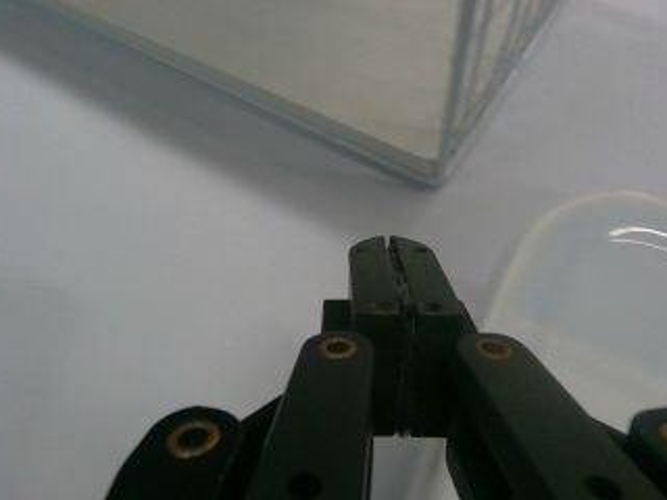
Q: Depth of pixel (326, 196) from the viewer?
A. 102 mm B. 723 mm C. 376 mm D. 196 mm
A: D.
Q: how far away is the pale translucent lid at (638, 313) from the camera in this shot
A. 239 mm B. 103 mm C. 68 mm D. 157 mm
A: D.
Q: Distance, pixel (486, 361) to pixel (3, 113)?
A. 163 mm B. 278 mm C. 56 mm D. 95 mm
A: B.
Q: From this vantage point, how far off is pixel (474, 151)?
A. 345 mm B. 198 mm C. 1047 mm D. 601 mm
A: B.
